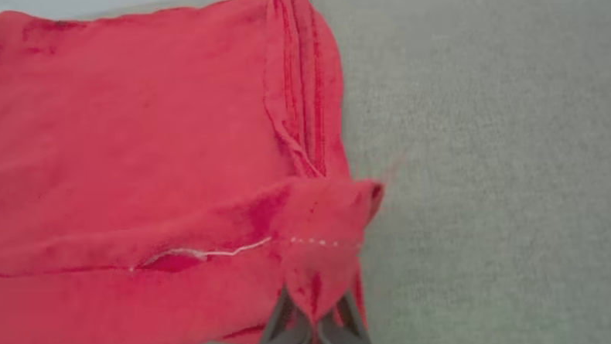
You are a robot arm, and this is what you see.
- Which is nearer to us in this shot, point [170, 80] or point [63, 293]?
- point [63, 293]
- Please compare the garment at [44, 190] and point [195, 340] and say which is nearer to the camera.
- point [195, 340]
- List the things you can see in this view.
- Red folded cloth, grey surface, dark gripper tips
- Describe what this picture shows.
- A dark gripper at the bottom edge holds a bunched-up part of a folded red cloth lying on a plain grey surface.
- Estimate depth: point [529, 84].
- 22.6 centimeters
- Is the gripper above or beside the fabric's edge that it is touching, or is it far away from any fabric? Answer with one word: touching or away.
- Touching
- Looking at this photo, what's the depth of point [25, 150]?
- 22.6 centimeters
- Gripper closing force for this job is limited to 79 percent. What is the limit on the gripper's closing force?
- 79 percent
